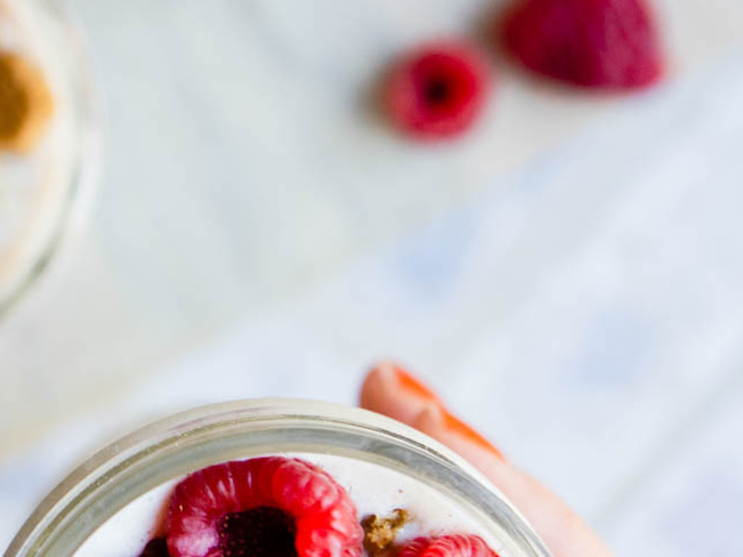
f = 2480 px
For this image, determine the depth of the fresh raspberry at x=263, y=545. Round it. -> I'd say 29 centimeters.
